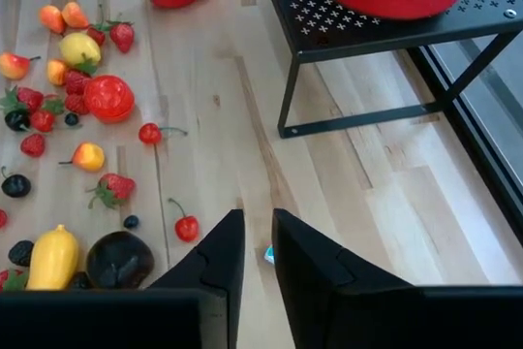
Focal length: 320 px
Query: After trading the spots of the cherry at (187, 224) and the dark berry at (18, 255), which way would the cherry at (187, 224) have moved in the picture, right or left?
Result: left
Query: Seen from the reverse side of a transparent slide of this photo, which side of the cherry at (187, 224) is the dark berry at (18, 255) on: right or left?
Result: right
